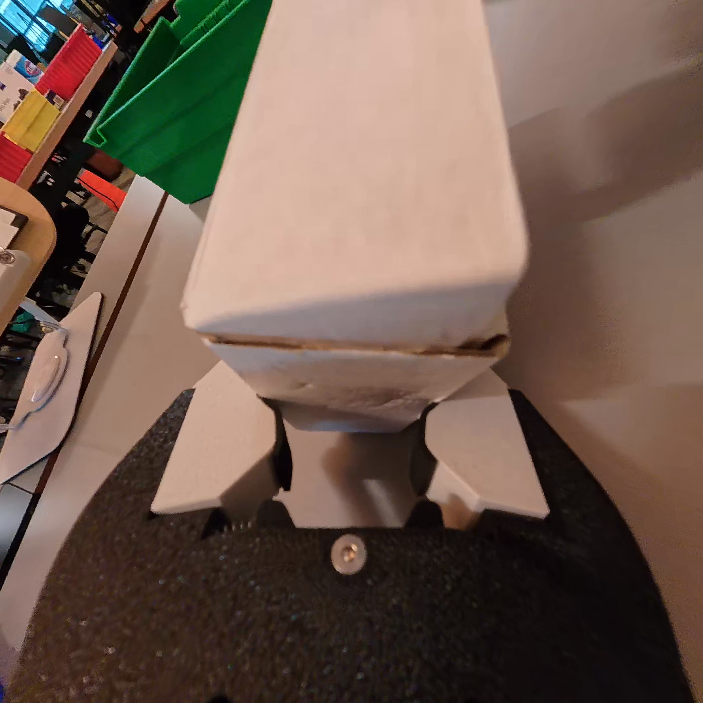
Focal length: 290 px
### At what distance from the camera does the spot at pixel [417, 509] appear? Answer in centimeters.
6.1cm

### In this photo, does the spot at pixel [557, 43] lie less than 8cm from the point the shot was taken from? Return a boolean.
False

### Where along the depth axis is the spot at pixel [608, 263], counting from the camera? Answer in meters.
0.127m

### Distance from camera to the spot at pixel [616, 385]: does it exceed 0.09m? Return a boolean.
True

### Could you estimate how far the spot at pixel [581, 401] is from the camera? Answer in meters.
0.115m

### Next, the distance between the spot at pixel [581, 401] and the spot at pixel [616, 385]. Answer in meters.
0.013m

